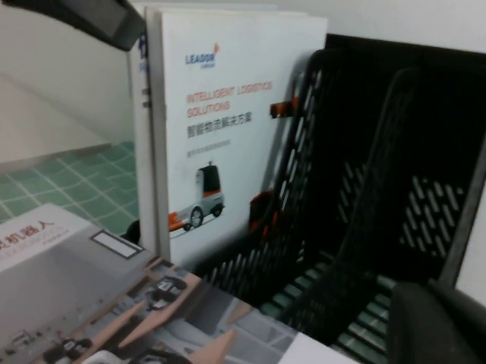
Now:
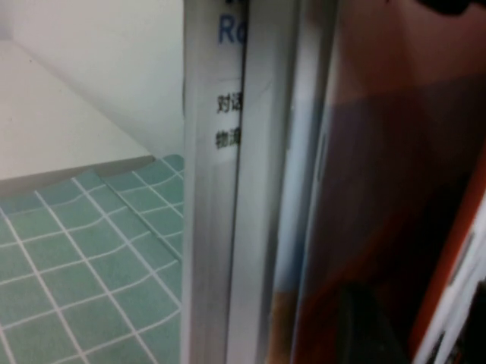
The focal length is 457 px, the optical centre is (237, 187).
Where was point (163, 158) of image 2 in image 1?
[119, 144]
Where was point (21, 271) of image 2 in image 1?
[35, 210]
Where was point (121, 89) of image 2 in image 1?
[86, 97]
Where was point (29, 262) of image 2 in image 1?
[38, 205]
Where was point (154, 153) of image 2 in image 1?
[111, 141]
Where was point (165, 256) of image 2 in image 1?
[126, 200]
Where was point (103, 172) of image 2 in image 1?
[77, 155]
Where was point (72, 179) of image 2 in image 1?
[57, 159]
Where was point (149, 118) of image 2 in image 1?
[109, 117]
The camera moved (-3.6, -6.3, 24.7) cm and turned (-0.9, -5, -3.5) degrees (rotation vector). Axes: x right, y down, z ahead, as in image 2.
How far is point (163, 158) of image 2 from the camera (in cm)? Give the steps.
Same point in image 1: (119, 144)
Lens distortion: small
Without the rotation = (119, 144) rotated by (0.9, 5, 3.5) degrees = (164, 132)
Parallax in y = 132 - 158 = -26 px
Pixels from centre = 132 - 187 = -55 px
Depth = (focal length × move down - pixels from centre × move ahead) / parallax = (457 × (-6.3) - (-55) × 24.7) / (-26) = (-2879.1 - (-1358.5)) / (-26) = -1520.6 / (-26) = 58.5 cm
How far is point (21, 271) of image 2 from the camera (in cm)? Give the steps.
Same point in image 1: (35, 210)
Lens distortion: small
Without the rotation = (35, 210) rotated by (0.9, 5, 3.5) degrees = (80, 191)
Parallax in y = 191 - 271 = -80 px
Pixels from centre = 191 - 187 = 4 px
Depth = (focal length × move down - pixels from centre × move ahead) / parallax = (457 × (-6.3) - 4 × 24.7) / (-80) = (-2879.1 - 98.8) / (-80) = -2977.9 / (-80) = 37.2 cm
